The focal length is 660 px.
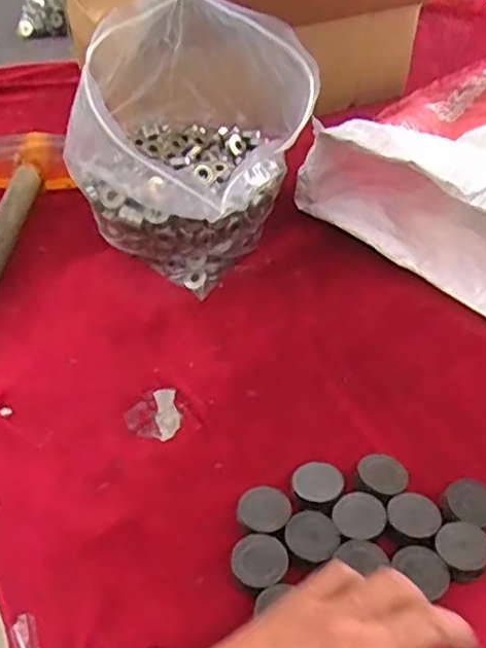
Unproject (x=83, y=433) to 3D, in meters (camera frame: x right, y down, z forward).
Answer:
(-0.117, 0.080, 0.482)

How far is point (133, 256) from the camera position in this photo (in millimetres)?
620

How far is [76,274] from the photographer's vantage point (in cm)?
60.3

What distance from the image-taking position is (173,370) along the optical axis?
525mm

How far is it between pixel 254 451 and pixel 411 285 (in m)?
0.227

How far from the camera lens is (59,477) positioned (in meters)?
0.448

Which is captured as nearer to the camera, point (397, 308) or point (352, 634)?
point (352, 634)

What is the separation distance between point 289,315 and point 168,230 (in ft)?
0.418

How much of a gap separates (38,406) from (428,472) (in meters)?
0.285

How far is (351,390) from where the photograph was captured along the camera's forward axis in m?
0.515

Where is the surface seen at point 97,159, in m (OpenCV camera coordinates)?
(-0.125, -0.141, 0.573)

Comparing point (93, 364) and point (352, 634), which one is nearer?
point (352, 634)

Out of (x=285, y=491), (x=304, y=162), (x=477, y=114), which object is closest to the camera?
(x=285, y=491)

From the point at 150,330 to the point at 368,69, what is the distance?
1.493ft

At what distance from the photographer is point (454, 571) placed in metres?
0.390

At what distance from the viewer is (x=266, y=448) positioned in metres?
0.462

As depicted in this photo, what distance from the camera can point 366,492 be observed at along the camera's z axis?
425 mm

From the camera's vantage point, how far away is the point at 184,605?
1.263 ft

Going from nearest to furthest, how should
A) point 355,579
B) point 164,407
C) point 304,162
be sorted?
point 355,579 → point 164,407 → point 304,162

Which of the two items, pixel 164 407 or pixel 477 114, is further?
pixel 477 114

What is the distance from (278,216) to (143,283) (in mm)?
151

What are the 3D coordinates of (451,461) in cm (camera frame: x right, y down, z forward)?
(14.6, 9.6, 46.2)
